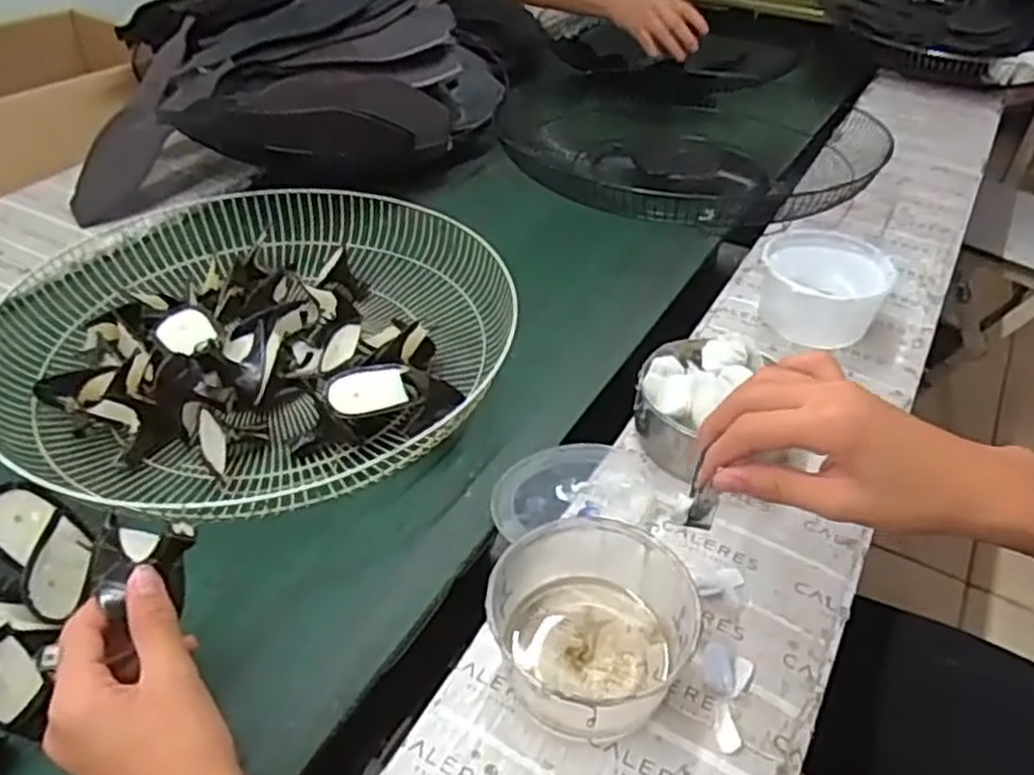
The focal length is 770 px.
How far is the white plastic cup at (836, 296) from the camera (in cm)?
73.0
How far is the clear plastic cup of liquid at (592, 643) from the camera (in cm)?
45.6
